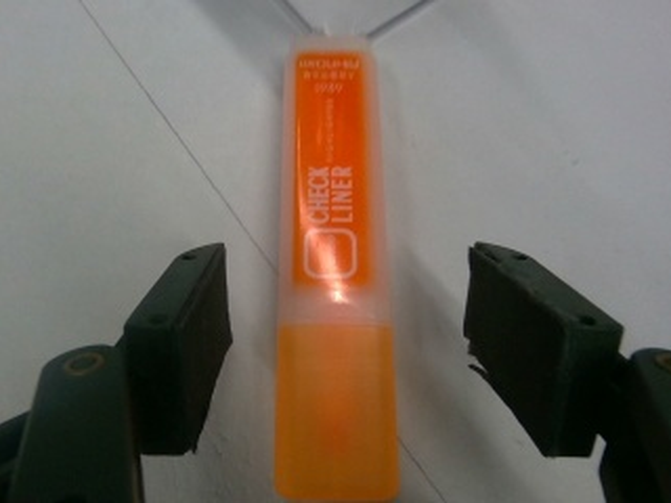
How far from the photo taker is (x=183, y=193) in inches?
4.91

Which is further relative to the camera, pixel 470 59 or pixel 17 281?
pixel 470 59

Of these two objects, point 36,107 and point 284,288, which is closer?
point 284,288

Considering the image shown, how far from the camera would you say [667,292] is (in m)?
0.125

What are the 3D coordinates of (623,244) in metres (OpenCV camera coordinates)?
(0.078, -0.002, 0.128)

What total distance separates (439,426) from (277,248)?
61 millimetres

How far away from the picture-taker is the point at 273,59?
0.449ft

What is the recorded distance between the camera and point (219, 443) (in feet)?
0.359

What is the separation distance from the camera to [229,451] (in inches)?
4.30

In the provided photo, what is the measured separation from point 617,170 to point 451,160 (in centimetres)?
4.7

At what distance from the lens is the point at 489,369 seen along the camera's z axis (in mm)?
90

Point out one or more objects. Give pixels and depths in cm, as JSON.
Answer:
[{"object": "orange highlighter", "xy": [336, 260], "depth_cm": 10.4}]

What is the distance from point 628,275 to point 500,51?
7.5cm

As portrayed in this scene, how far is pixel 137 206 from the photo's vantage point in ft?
0.404

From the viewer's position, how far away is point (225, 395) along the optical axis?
0.368 feet

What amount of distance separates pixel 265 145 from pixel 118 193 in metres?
0.043

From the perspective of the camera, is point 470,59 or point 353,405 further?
point 470,59

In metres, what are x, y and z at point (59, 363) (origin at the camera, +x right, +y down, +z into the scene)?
(-0.039, 0.016, 0.062)
